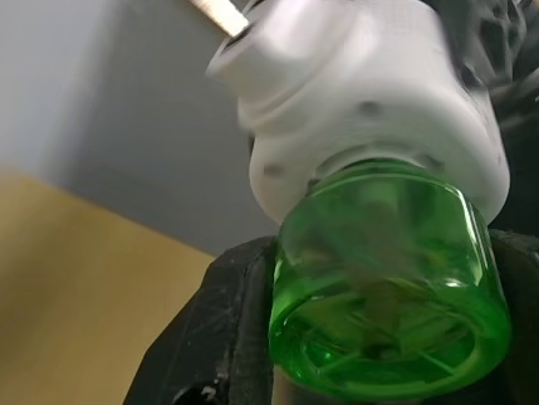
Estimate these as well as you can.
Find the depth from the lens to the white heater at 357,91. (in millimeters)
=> ~94 mm
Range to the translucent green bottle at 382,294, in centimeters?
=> ~7.9 cm
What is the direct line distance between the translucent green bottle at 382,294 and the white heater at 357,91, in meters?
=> ~0.039 m
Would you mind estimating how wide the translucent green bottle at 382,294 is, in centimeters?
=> ~3.9 cm
